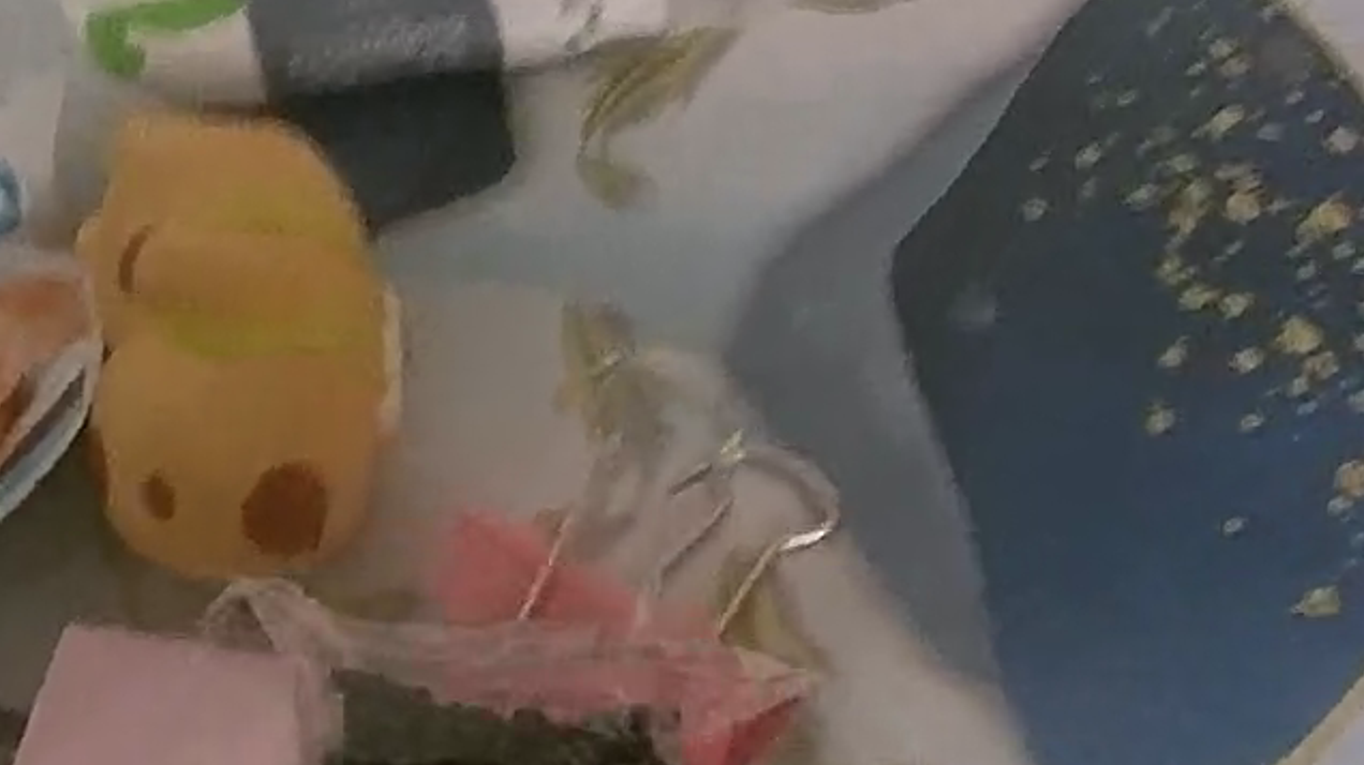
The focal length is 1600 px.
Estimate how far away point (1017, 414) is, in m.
0.24
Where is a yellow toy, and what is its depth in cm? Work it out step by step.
Pixel: (245, 395)
Endpoints: (107, 351), (394, 336)
Size in pixels = √((394 − 107)² + (351 − 336)²) = 287 px
Real size ≈ 4.4 cm
Distance = focal length × real size ÷ size in pixels = 1600 × 4.4 ÷ 287 = 24.5 cm
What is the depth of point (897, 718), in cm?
22.2
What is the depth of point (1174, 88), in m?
0.28
